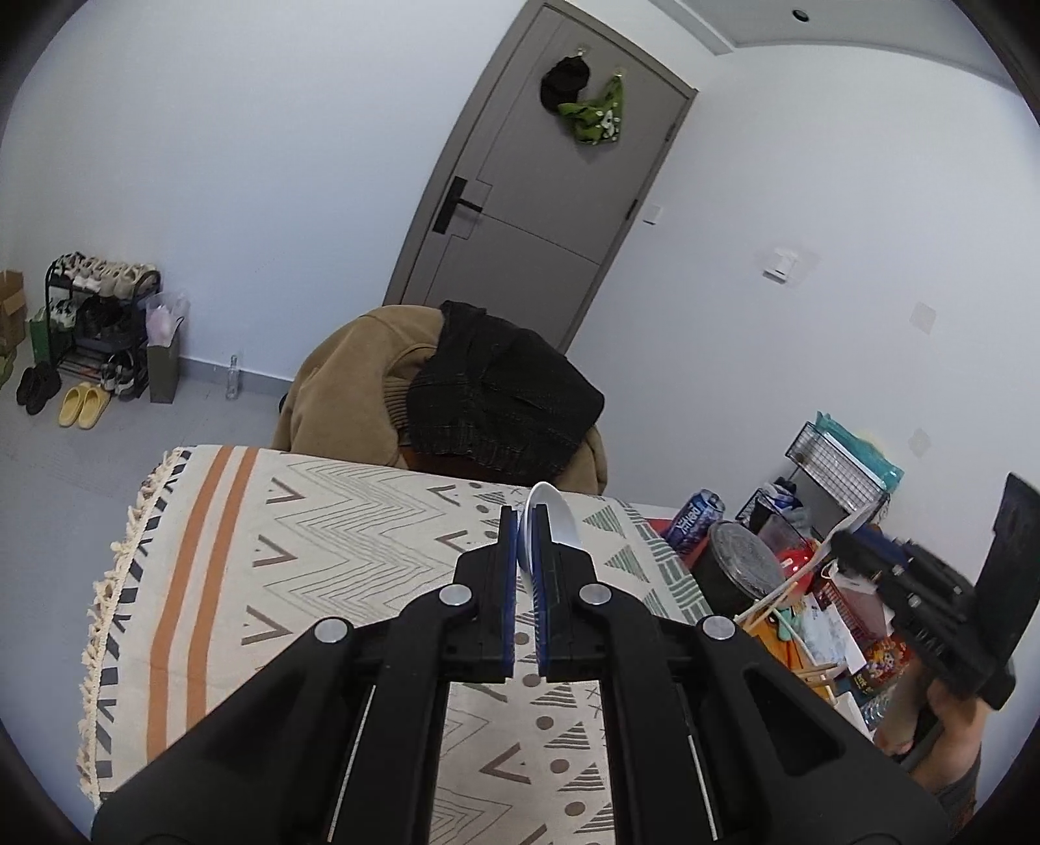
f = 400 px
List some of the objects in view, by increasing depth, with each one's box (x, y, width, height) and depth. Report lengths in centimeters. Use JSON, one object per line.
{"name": "black pot", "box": [693, 521, 92, 97], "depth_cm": 44.8}
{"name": "brown coat", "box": [272, 305, 335, 190], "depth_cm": 49.1}
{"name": "blue drink can", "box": [663, 489, 62, 66], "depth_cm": 57.3}
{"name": "black wire basket", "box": [785, 422, 104, 92], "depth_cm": 60.0}
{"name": "black jacket", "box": [406, 301, 198, 185], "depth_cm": 60.2}
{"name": "black cap", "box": [540, 56, 50, 58], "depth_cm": 113.4}
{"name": "green bag", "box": [558, 75, 65, 70], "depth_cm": 123.2}

